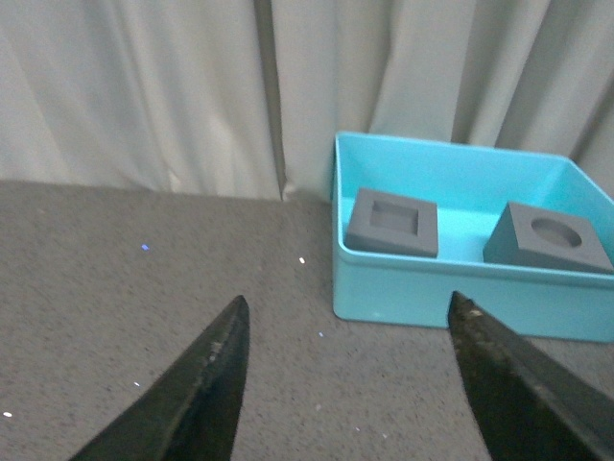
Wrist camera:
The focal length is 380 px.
Q1. Looking at this photo, what's the depth of the spot at <306, 272>?
A1. The spot at <306, 272> sits about 444 mm away.

Q2. Find the real distance, not the image one, between the spot at <566, 149> and the spot at <140, 297>.
A2. About 592 mm, straight-line.

Q3. Where in the image do you see any box, and how far from the camera (in mm)?
A3. <413, 292>, 354 mm

